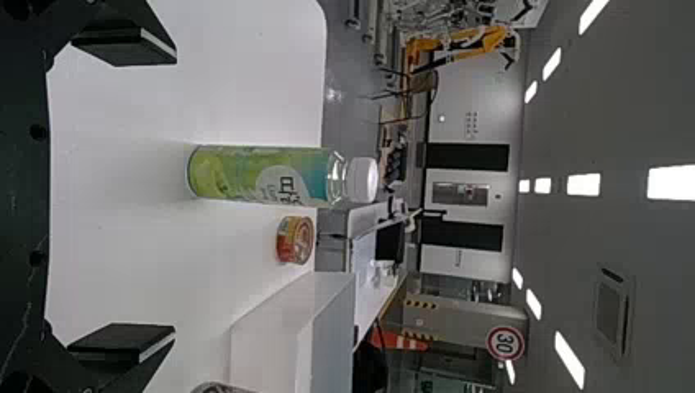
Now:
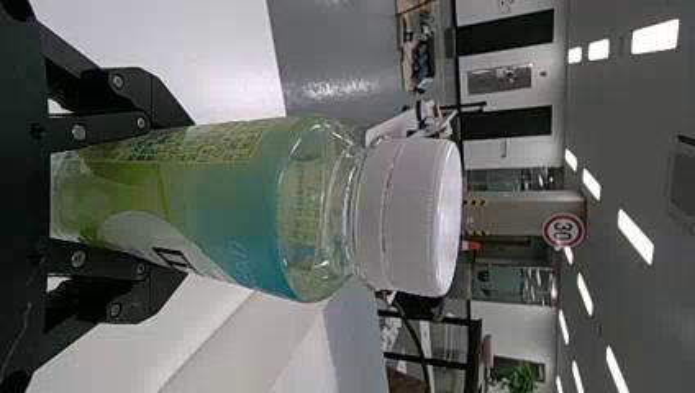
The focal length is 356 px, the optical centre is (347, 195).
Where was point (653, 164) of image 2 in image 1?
[583, 291]
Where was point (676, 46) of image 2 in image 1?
[598, 195]
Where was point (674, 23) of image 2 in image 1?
[597, 176]
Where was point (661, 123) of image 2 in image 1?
[589, 256]
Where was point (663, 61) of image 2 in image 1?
[589, 204]
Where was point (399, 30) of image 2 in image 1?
[379, 136]
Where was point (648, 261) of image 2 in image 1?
[580, 385]
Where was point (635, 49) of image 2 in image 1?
[569, 191]
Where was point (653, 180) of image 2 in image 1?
[583, 306]
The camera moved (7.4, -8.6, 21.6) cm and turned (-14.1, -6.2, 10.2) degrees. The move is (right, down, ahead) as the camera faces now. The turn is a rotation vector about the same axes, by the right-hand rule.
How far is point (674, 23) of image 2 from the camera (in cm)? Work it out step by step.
In image 1: (597, 176)
Lens distortion: small
Without the rotation = (597, 176) rotated by (14.1, 6.2, -10.2) degrees = (662, 23)
Parallax in x = 662 - 674 = -12 px
Pixels from centre = 662 - 347 = 315 px
Depth = (focal length * move right - pixels from centre * move ahead) / parallax = (356 * 7.4 - 315 * 21.6) / (-12) = (2634.4 - 6804) / (-12) = -4169.6 / (-12) = 347.5 cm
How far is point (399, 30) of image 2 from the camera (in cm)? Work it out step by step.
In image 1: (379, 136)
Lens distortion: small
Without the rotation = (379, 136) rotated by (14.1, 6.2, -10.2) degrees = (402, 30)
Parallax in x = 402 - 399 = 3 px, too small to triangulate
Depth by eye ~ 427.7 cm
